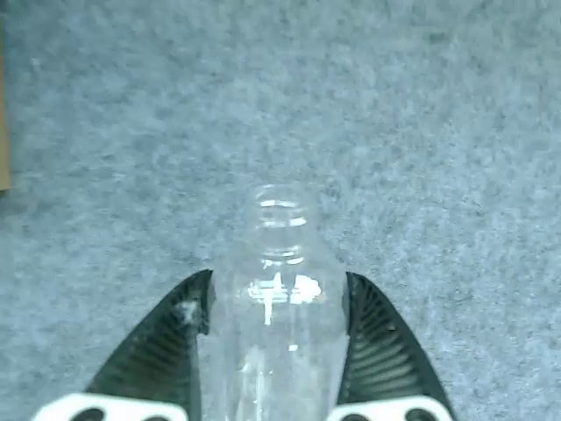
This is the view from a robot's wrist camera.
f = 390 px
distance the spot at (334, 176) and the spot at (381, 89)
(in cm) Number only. 5.1
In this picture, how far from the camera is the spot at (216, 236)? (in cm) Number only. 20.4
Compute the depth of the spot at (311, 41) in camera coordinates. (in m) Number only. 0.196
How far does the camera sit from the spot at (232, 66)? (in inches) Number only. 7.6
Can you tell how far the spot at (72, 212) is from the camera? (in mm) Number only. 193
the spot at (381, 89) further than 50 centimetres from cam no
